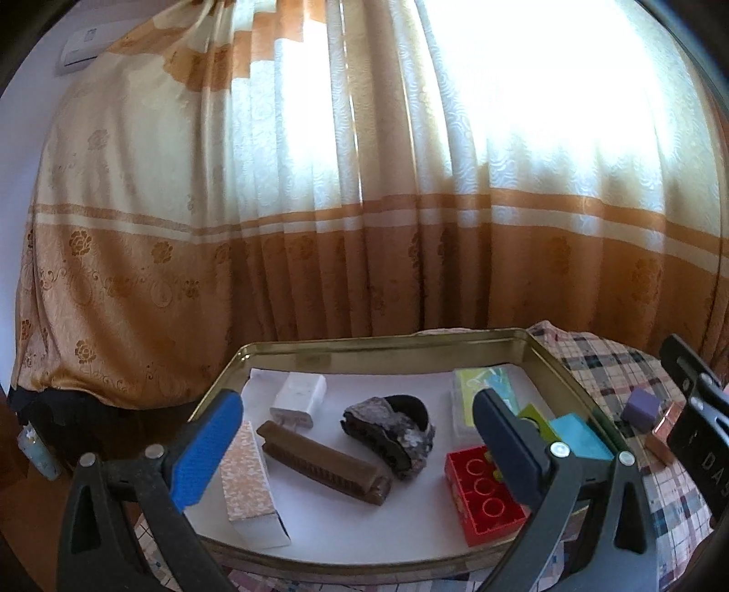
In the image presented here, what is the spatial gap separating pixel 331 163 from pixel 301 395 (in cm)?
63.2

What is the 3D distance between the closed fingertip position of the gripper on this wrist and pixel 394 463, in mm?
70

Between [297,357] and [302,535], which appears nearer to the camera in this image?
[302,535]

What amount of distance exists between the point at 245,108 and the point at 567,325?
123.8 cm

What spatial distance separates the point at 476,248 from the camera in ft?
1.626

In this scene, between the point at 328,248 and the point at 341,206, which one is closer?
the point at 341,206

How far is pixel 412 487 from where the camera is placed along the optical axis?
0.499 ft

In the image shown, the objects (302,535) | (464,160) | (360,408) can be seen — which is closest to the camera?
(302,535)

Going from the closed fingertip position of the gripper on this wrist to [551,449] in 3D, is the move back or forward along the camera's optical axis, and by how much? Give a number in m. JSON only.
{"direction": "back", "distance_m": 0.070}

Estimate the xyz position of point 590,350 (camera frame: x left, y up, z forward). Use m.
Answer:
(-0.291, -0.048, 0.254)

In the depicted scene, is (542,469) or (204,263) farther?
(204,263)

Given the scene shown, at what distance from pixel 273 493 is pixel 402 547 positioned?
9.1 cm

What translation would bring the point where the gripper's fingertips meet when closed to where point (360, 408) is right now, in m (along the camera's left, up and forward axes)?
(-0.003, -0.035, 0.061)

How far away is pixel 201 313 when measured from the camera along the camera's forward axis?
959 mm

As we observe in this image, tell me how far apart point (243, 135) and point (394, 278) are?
858mm

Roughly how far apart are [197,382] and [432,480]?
3.421ft

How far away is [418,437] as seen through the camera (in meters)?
0.161

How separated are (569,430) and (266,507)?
18.7cm

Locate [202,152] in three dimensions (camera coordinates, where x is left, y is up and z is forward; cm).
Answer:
(61.9, 64.1, 86.4)

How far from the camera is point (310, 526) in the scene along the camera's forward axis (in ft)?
0.428

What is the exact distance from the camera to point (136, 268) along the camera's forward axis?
686mm

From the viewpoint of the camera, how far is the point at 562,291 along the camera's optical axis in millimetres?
408

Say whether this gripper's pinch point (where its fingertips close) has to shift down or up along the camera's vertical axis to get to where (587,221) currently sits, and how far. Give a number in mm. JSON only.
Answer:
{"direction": "up", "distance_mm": 182}

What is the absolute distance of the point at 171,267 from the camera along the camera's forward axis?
822mm

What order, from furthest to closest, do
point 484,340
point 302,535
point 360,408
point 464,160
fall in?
point 464,160 > point 484,340 > point 360,408 > point 302,535

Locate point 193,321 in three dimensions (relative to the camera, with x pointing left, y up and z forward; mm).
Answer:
(614, -37, 922)

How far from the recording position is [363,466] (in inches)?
5.82
